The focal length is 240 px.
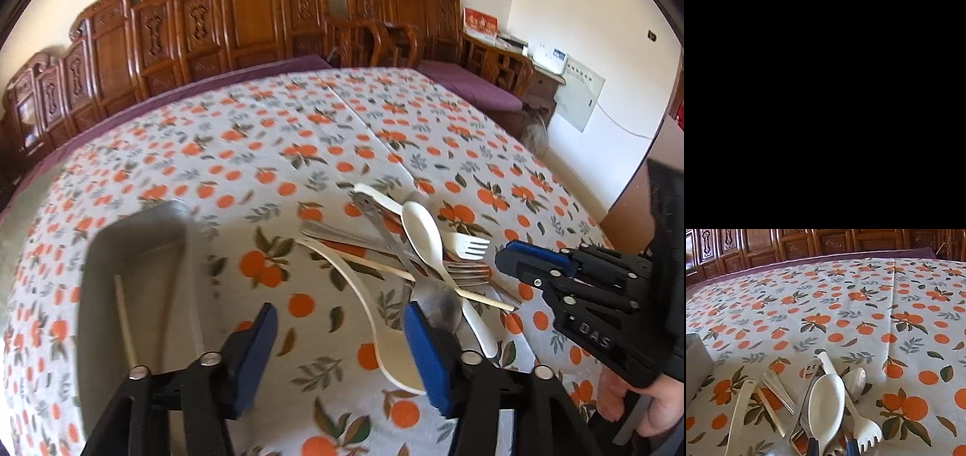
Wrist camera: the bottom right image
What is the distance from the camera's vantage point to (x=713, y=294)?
26.85 inches

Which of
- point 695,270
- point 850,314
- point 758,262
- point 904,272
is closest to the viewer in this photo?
point 850,314

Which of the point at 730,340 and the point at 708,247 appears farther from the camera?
the point at 708,247

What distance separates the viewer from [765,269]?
1258mm

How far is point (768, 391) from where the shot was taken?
252 millimetres

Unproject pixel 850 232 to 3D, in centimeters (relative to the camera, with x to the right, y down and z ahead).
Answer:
(12.9, -61.7, 119.9)

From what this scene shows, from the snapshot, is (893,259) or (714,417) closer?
(714,417)

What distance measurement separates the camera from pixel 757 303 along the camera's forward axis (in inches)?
19.42

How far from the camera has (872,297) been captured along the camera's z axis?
15.96 inches

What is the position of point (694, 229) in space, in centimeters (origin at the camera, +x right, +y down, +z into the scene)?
(-100.2, -93.7, 147.2)

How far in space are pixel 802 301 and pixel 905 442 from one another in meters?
0.331

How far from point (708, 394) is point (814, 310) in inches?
8.56

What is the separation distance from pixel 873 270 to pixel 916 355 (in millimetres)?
337

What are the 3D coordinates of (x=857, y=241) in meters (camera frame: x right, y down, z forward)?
(0.164, -0.568, 1.206)

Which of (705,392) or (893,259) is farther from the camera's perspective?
(893,259)

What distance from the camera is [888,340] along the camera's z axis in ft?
0.952

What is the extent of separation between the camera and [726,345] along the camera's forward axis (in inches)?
14.23

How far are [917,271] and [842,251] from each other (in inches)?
32.92

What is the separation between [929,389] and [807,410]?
0.397ft

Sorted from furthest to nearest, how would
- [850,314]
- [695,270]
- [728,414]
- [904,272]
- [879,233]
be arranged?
1. [695,270]
2. [879,233]
3. [904,272]
4. [850,314]
5. [728,414]

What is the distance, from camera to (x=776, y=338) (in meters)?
0.345

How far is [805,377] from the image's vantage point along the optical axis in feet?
0.848

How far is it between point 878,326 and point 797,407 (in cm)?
16.5
